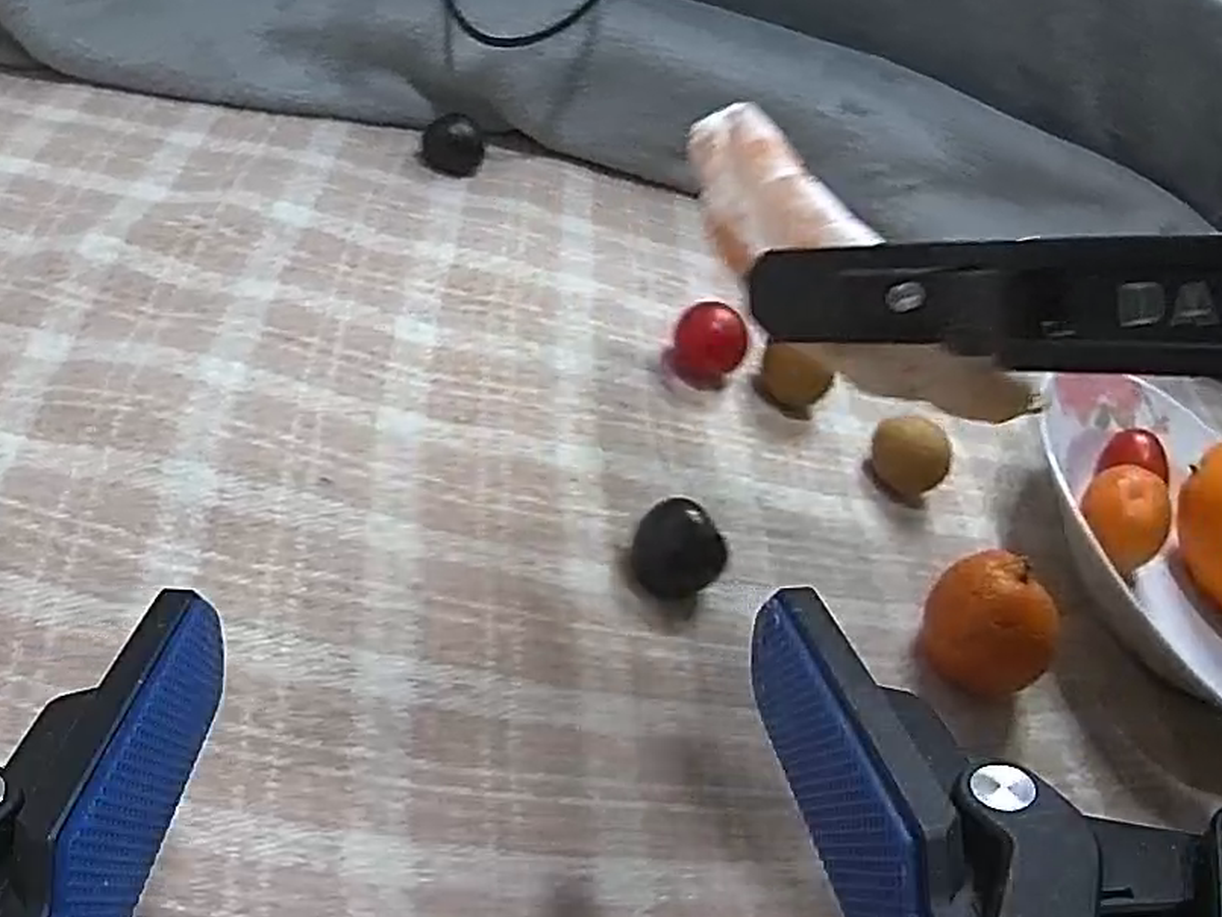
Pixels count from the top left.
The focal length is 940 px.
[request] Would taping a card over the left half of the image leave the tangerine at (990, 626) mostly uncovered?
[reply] Yes.
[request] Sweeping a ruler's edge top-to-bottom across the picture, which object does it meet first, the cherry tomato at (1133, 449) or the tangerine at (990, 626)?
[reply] The cherry tomato.
